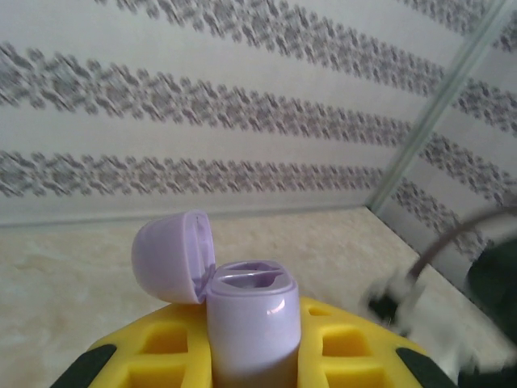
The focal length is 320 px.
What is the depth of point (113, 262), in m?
0.444
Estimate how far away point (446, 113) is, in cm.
74.4
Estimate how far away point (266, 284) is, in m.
0.074
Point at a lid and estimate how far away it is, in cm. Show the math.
Position in the image: (173, 256)
Opposite edges: (167, 217), (179, 302)
Size in pixels = √((179 - 167)² + (302 - 217)²) = 86 px
True size ≈ 1.9 cm
Distance from the camera = focal length × true size / size in pixels = 320 × 1.9 / 86 = 7.1 cm
